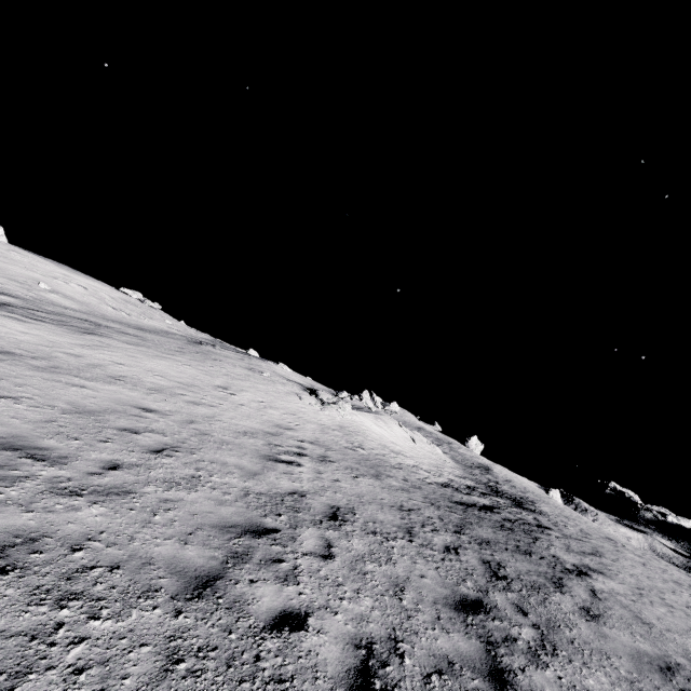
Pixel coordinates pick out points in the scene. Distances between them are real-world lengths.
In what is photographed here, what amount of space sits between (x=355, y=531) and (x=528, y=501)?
20951 mm

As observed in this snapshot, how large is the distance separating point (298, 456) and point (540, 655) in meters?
7.56

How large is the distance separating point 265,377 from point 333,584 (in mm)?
15584

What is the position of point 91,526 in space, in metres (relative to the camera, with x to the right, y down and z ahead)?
(-3.29, 2.34, 4.47)

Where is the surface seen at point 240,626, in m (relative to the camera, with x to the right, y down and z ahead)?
(-1.16, 3.10, 3.81)

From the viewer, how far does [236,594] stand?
429cm

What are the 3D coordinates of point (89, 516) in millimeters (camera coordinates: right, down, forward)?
(-3444, 2299, 4641)

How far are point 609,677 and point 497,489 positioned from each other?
65.3 feet

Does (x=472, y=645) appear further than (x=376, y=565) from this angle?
No

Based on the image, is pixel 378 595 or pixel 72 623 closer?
pixel 72 623

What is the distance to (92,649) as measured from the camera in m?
2.96

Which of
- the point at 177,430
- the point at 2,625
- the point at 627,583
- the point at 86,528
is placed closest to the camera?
the point at 2,625

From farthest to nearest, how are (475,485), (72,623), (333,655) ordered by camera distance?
(475,485) → (333,655) → (72,623)

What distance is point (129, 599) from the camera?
3596 millimetres

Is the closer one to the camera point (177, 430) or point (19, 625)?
point (19, 625)

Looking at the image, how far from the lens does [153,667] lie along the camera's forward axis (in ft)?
9.87

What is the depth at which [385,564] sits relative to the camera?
21.6 feet

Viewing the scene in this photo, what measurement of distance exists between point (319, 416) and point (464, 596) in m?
11.8

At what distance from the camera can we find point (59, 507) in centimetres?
458

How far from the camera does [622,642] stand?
7.05m

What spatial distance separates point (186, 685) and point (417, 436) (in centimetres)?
2423

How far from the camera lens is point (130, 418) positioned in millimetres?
8633

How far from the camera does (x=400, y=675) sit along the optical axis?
13.2ft
